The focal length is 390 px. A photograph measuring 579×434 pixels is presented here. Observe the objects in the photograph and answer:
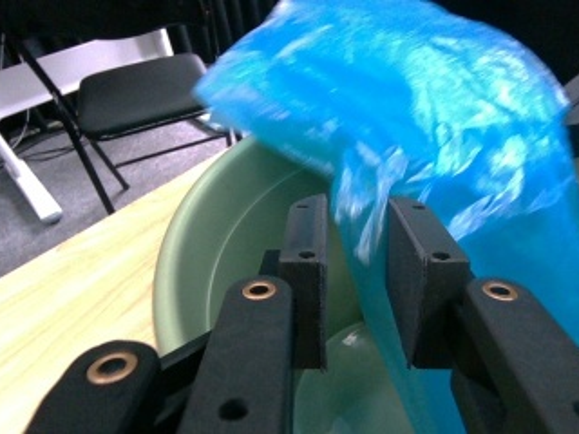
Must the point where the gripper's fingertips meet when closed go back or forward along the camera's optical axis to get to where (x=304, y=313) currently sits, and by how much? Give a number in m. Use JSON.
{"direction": "back", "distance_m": 0.031}

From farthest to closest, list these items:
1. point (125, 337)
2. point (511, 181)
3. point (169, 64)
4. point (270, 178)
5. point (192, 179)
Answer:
point (169, 64)
point (192, 179)
point (125, 337)
point (270, 178)
point (511, 181)

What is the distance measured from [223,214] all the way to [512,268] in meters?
0.123

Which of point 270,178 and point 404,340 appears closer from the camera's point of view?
point 404,340

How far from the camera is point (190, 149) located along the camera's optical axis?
5.588ft

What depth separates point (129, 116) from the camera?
1.043 m

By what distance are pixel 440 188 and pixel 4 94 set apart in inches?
72.76

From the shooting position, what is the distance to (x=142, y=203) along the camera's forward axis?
495mm

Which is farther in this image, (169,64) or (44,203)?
(44,203)

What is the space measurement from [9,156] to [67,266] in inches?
57.38

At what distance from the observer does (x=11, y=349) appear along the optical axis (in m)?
0.364

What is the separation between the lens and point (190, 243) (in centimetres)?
16.0

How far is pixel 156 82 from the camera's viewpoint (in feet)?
3.841

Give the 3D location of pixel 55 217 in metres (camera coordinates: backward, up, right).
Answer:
(-1.453, -0.003, -0.825)

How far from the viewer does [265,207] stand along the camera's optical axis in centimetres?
21.4

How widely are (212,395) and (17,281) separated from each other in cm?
46.3

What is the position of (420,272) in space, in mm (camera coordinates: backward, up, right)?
(-76, -11, 26)

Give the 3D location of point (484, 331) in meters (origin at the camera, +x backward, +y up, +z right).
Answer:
(-0.061, -0.018, 0.031)

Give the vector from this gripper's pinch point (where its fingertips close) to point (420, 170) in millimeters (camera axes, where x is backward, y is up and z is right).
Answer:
(-26, 19, 28)

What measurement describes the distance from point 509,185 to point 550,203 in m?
0.016

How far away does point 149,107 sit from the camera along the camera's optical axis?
1.065 metres

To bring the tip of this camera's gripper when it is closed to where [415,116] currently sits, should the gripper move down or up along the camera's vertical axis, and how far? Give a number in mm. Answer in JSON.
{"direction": "up", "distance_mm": 41}

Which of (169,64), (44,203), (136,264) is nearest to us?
(136,264)

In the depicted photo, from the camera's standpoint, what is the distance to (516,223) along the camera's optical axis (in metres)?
0.132

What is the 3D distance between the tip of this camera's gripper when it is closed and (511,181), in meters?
0.064

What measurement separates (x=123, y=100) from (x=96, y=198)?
1.859 feet
